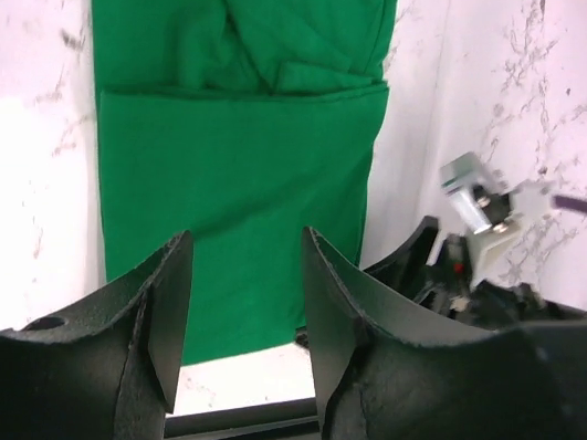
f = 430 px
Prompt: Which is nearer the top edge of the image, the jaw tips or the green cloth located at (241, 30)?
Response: the green cloth located at (241, 30)

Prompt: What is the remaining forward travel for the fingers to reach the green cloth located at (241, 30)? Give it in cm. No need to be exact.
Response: 19cm

